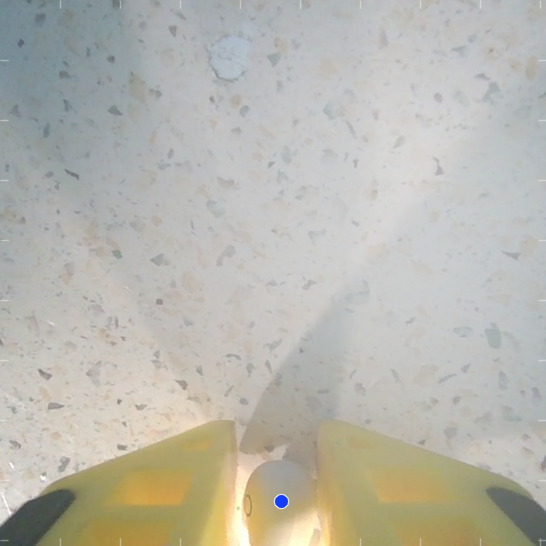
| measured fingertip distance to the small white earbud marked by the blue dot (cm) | 1.4 |
